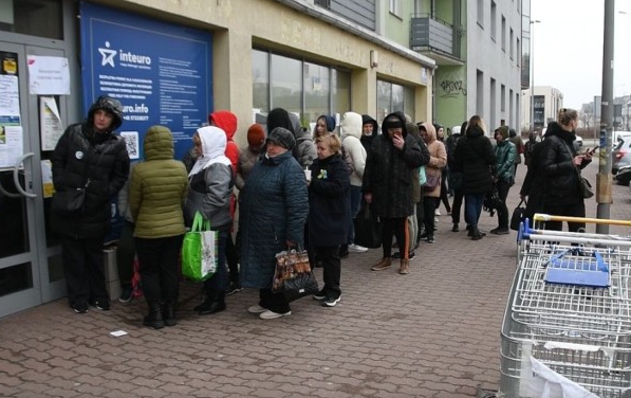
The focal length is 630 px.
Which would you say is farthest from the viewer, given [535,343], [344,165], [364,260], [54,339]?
[364,260]

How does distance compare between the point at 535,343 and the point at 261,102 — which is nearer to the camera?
the point at 535,343

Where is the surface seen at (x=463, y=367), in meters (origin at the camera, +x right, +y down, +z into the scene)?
(1.09, 1.25, 4.65)

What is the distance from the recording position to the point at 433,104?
2263 cm

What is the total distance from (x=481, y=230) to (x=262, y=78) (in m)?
4.71

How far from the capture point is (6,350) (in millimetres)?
4840

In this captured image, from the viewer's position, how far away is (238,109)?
8.10 metres

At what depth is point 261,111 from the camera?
9230 mm

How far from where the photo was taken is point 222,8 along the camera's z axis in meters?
7.69

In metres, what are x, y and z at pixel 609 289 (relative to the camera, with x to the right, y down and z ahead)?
(1.54, 0.47, 3.30)

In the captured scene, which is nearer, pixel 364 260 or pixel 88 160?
pixel 88 160

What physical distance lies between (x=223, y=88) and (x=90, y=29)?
2.16m

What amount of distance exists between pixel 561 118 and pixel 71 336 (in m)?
5.59

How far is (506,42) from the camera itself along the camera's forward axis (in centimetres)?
3156

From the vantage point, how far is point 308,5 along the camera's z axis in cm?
959

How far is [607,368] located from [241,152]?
4760 millimetres

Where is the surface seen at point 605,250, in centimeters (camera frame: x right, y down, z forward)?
(166, 29, 362)

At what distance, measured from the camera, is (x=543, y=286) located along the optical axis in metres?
3.44

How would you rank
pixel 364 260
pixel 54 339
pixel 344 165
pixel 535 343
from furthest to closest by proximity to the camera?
pixel 364 260 → pixel 344 165 → pixel 54 339 → pixel 535 343

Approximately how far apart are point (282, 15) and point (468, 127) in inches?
128

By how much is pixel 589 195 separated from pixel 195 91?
474 centimetres

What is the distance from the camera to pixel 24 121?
5.58 meters
